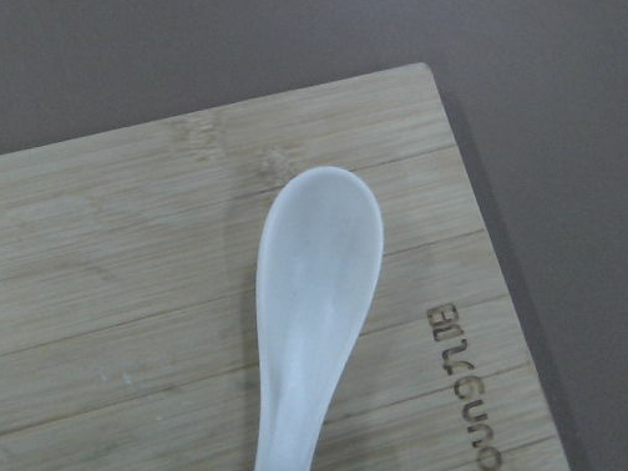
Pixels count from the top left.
Operator: depth from camera for the point at [398, 461]
Reply in plain English.
Robot: In camera coordinates, the point at [398, 461] has a depth of 17.1 cm.
Operator: I'd like the distance from the camera to the point at [236, 342]. Reply in plain English.
Robot: Measured from the camera, the point at [236, 342] is 17.3 cm away.
Operator: the depth at the point at [409, 217]? Reply in plain English.
Robot: The distance between the camera and the point at [409, 217] comes out to 18.9 cm.
Operator: distance camera the point at [510, 173]
Reply in plain English.
Robot: The z-distance from the camera to the point at [510, 173] is 21.3 cm.
